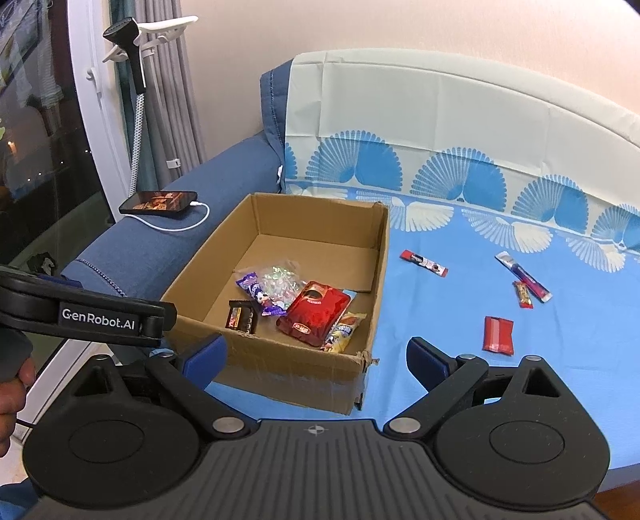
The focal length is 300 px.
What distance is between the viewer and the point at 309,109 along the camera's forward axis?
710mm

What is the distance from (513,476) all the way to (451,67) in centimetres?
79.5

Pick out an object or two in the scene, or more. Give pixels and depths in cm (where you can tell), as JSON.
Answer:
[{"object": "clothes steamer", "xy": [136, 64], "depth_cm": 57.9}, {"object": "long stick", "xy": [524, 277], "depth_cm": 51.2}, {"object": "red pouch", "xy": [316, 312], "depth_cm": 44.0}, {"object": "red strip", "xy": [424, 263], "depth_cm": 57.0}, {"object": "red packet", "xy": [498, 334], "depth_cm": 42.2}, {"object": "open cardboard box", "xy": [380, 260]}]

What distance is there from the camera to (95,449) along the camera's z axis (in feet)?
0.127

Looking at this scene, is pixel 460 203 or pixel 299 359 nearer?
pixel 299 359

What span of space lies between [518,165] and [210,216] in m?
0.732

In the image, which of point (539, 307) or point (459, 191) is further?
point (459, 191)

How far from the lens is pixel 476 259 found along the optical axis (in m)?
0.573

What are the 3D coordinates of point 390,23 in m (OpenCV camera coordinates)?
(0.203, -0.694, 0.622)

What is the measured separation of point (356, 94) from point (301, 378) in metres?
0.666

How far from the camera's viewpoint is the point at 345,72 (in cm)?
64.3

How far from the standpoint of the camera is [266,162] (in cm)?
72.9

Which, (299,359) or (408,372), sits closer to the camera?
(299,359)

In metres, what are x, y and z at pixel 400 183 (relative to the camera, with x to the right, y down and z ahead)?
(0.213, -0.220, 0.743)

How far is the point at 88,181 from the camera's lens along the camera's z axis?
0.913 m

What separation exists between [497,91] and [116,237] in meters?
0.871

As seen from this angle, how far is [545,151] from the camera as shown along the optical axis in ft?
1.845

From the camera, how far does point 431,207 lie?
72.4cm
